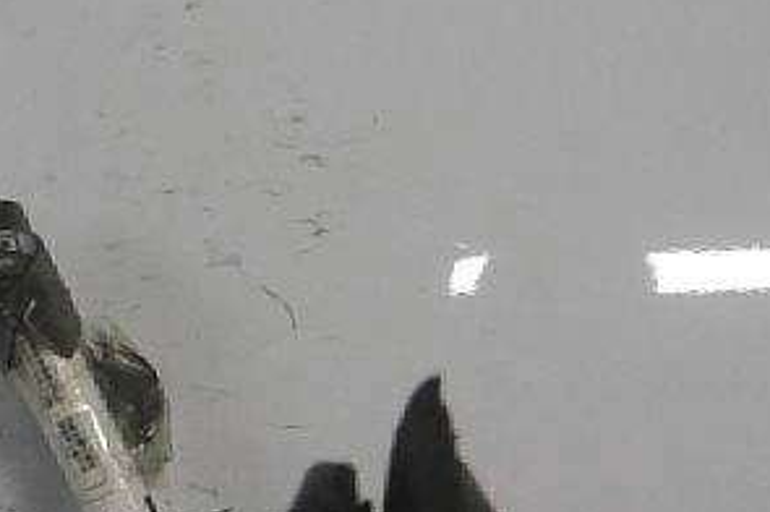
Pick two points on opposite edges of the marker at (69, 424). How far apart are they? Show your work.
True span ≈ 1.7 cm
Endpoints: (45, 437), (113, 403)
Span in pixels = √((113 - 45)² + (437 - 403)²) = 76 px
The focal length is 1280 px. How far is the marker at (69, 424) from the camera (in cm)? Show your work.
Depth = focal length · true span / span in pixels = 1280 · 1.7 / 76 = 28.6 cm
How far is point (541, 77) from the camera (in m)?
0.325
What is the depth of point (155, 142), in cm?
32.1
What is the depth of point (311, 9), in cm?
32.4
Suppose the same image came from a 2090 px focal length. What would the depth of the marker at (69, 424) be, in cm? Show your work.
Depth = focal length · true span / span in pixels = 2090 · 1.7 / 76 = 46.8 cm
